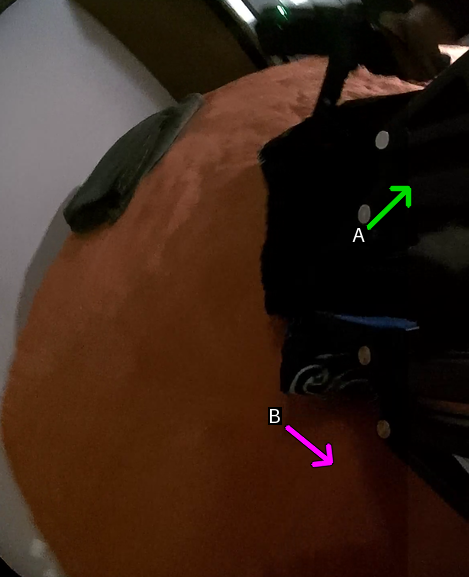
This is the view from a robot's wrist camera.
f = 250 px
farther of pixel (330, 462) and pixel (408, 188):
pixel (330, 462)
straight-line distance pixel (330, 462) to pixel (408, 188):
13.3 cm
